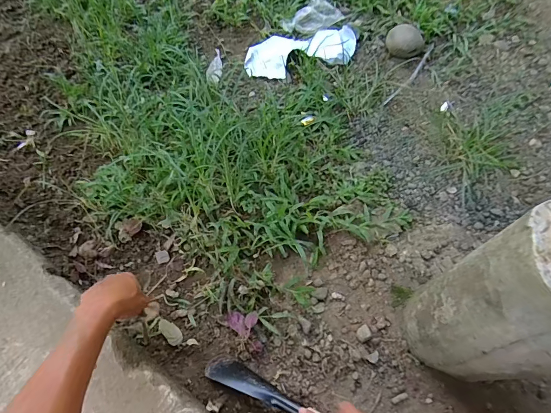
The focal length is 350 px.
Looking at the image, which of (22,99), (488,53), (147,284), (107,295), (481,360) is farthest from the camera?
(488,53)

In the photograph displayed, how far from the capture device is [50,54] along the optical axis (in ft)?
2.726

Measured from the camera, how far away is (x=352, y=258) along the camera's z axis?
635 mm

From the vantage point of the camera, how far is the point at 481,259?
38.7cm

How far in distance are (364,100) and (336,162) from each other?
0.178m

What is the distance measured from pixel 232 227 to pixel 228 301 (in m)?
0.127

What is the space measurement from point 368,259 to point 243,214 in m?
0.241

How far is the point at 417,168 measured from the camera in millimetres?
754

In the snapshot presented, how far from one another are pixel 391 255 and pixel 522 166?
1.191ft

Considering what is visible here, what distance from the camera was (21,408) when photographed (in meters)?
0.262

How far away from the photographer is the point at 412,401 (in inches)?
21.31

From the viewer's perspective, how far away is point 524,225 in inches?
13.10

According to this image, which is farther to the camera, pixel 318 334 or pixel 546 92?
pixel 546 92

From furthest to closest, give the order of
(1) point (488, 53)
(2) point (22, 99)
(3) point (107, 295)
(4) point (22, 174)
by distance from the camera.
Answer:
(1) point (488, 53) → (2) point (22, 99) → (4) point (22, 174) → (3) point (107, 295)

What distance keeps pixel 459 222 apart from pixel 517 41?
19.55 inches

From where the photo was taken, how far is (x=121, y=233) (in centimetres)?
64.1

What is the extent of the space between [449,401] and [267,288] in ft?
1.036

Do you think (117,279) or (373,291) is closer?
(117,279)

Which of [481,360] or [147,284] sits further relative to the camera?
[147,284]

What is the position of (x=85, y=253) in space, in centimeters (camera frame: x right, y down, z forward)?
(-34.5, 8.6, 61.2)

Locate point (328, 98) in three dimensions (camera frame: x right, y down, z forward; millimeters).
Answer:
(119, -246, 805)

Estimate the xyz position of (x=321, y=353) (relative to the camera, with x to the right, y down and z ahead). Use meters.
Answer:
(0.072, 0.234, 0.565)

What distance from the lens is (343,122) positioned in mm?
779
